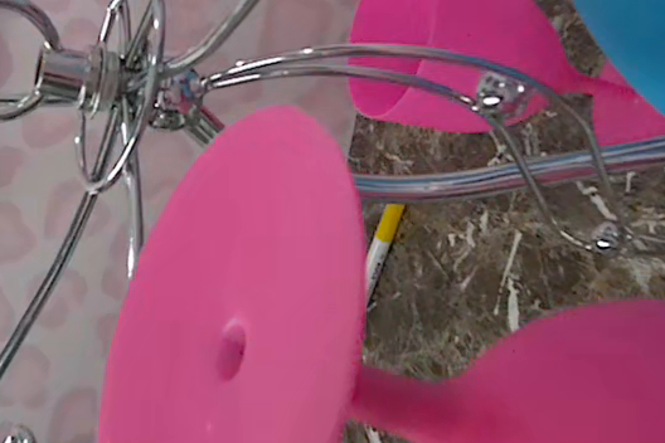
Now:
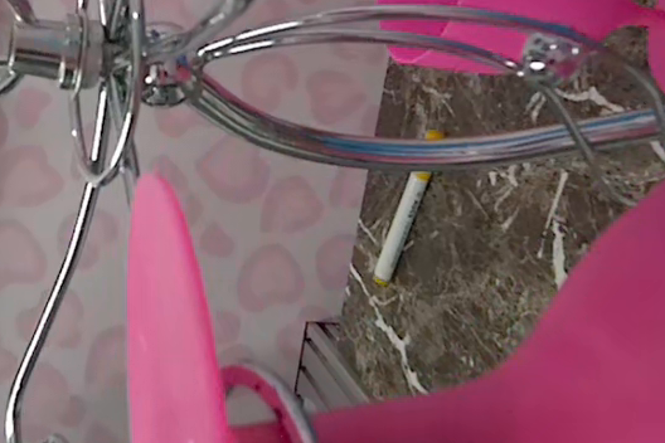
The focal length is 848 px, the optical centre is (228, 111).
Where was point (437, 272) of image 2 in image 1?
[399, 332]
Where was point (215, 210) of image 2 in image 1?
hidden
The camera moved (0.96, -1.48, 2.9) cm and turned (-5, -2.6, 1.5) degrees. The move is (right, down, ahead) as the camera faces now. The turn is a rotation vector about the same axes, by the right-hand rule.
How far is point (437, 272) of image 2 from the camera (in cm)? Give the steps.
In image 1: (399, 332)
Lens distortion: small, but non-square pixels can throw off triangulation
Depth by eye ≈ 64.9 cm
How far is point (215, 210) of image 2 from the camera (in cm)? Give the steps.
In image 1: hidden, so can't triangulate
Depth by eye ≈ 83.9 cm
